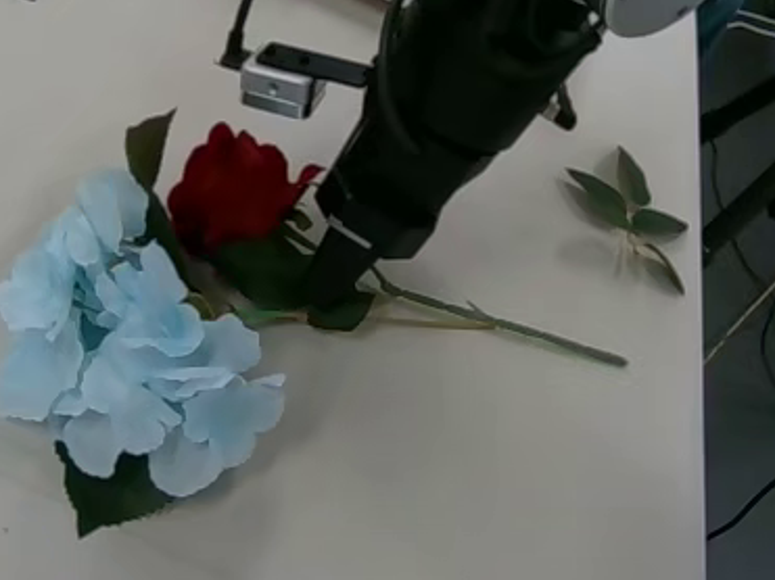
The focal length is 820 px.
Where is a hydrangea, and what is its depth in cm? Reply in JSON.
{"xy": [134, 347], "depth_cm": 35.7}
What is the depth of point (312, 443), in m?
0.440
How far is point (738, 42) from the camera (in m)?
2.715
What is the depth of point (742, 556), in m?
1.387
